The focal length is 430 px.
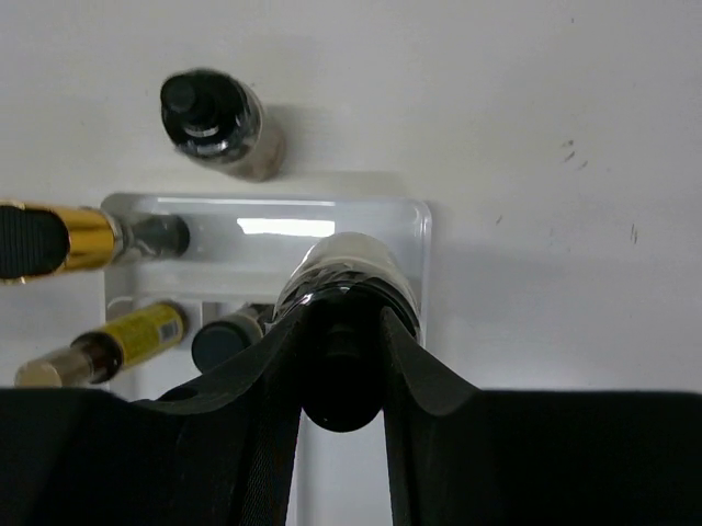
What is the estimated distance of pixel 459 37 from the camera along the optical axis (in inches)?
14.43

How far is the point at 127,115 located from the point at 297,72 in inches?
6.18

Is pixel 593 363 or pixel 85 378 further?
pixel 593 363

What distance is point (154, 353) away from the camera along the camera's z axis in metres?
0.331

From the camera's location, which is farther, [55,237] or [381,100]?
[381,100]

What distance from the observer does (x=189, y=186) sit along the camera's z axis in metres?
0.384

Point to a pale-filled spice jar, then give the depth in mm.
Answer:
[349, 269], 164 mm

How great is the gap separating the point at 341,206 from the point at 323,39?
14.5 centimetres

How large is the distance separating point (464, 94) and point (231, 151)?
0.208m

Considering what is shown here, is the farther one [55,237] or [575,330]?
[575,330]

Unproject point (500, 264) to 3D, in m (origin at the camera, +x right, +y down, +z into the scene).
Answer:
(0.123, 0.004, 0.379)

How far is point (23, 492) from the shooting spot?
1.18 inches

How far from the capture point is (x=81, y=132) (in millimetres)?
383

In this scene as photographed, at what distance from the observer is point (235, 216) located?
0.383m

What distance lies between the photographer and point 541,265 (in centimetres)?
37.8

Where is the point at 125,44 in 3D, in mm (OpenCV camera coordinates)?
(-208, -191, 376)

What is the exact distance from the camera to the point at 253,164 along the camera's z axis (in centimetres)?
32.5

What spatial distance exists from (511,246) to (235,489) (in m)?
0.350
